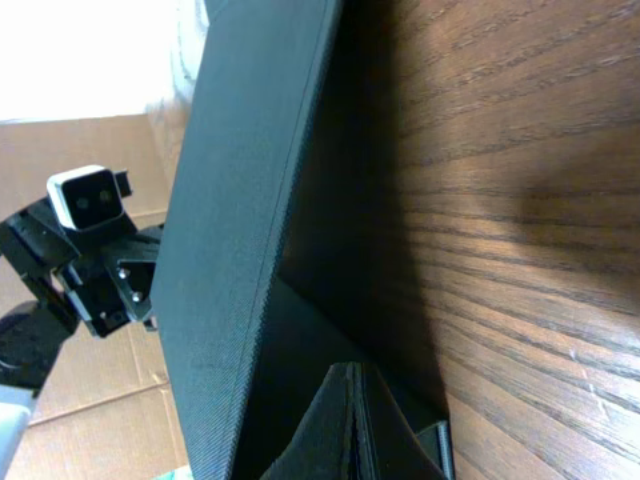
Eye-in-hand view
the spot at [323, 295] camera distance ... 23 cm.
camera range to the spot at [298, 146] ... 10 cm.
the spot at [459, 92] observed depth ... 10 cm.
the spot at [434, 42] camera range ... 10 cm.
